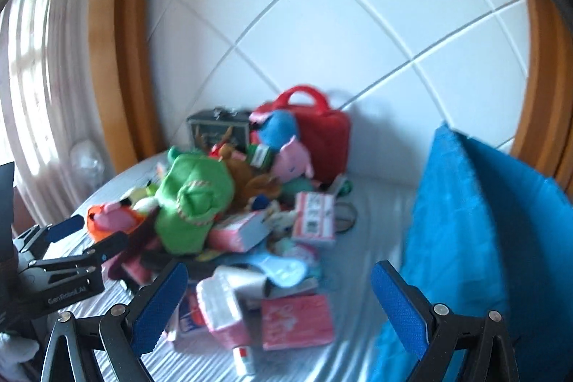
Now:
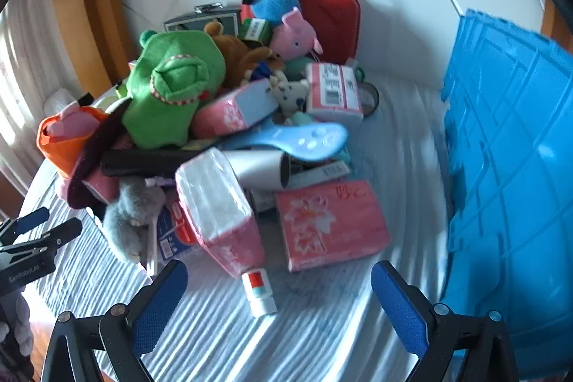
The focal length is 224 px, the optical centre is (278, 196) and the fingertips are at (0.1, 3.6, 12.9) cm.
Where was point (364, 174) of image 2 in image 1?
[332, 284]
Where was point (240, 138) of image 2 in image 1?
[240, 256]
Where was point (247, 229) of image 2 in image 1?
[239, 325]
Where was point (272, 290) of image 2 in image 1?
[253, 360]
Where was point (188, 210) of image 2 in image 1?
[204, 311]
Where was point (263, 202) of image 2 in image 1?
[252, 304]
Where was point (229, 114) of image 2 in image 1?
[234, 241]
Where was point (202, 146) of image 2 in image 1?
[213, 256]
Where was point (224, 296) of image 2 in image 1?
[220, 360]
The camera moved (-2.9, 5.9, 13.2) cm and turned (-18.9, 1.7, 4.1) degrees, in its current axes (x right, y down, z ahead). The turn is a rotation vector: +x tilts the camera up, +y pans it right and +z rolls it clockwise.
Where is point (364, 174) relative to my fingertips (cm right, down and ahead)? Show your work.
In image 1: (332, 284)
Lens distortion: small
With the camera's turn undone = (332, 284) rotated by (18.9, -1.7, -4.1) degrees = (325, 202)
Parallax in x = 325 - 364 = -39 px
Pixels from centre = 325 - 278 = 47 px
Depth = (focal length · move right - pixels from centre · move ahead) / parallax = (224 · (-2.9) - 47 · 13.2) / (-39) = (-649.6 - 620.4) / (-39) = -1270 / (-39) = 32.6 cm
Right of the camera ≈ 13.3 cm
Down from the camera ≈ -3.5 cm
From the fingertips = (right, down, depth) - fingertips = (13.3, -3.5, 32.6) - (0.1, 3.6, 12.9) = (13.2, -7.1, 19.7) cm
Between the fingers? no
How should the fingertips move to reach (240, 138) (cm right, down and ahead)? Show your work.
In image 1: (240, 256)
Lens distortion: too large to triangulate
Depth ≈ 29.3 cm
Right of the camera ≈ -5.2 cm
Down from the camera ≈ -8.0 cm
From the fingertips = (right, down, depth) - fingertips = (-5.2, -8.0, 29.3) - (0.1, 3.6, 12.9) = (-5.3, -11.6, 16.4) cm
Between the fingers? no
